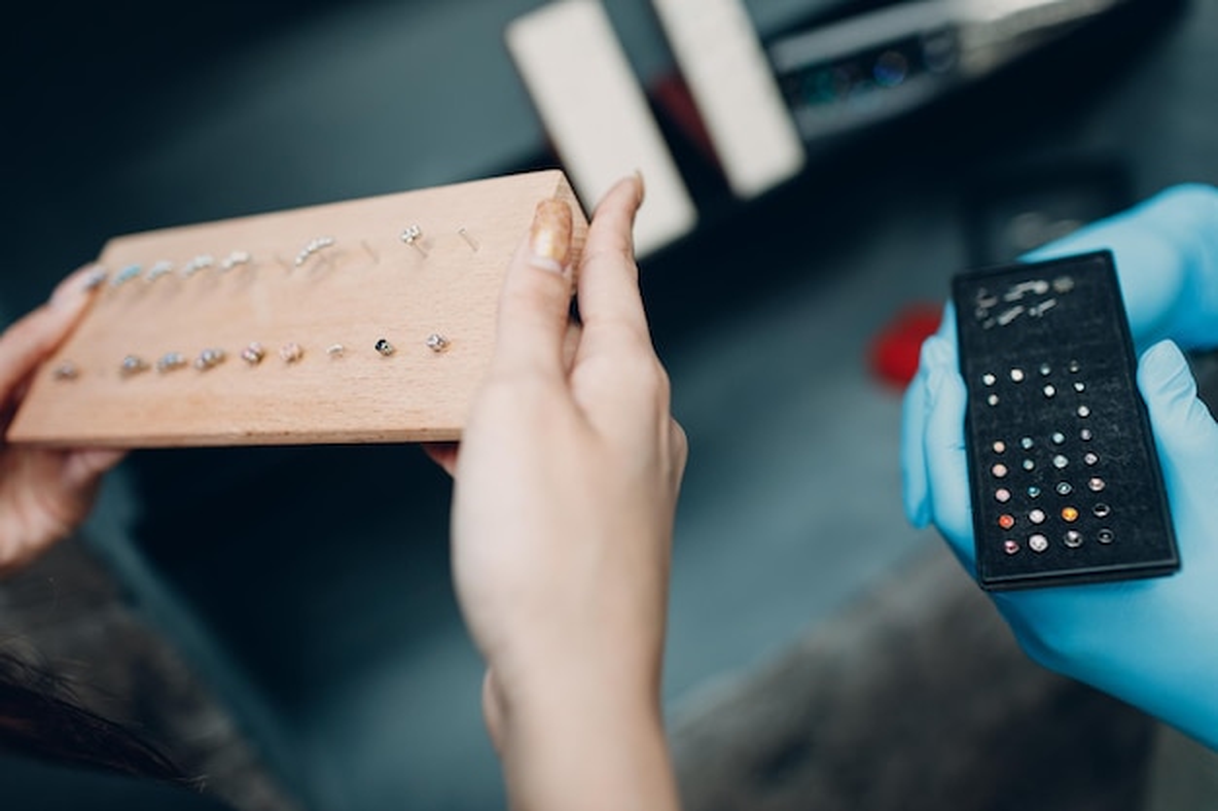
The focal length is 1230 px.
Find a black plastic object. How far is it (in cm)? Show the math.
Pixel: (1057, 426)
Endpoints: (1030, 263), (1084, 582)
Size in the image = sqrt((1084 - 1030)^2 + (582 - 263)^2) = 324 px
Actual size ≈ 12.0 cm
Distance from the camera = focal length * actual size / size in the image = 1230 * 12.0 / 324 = 45.6 cm
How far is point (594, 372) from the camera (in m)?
0.392
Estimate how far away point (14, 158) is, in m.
0.668
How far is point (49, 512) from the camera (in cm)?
53.6
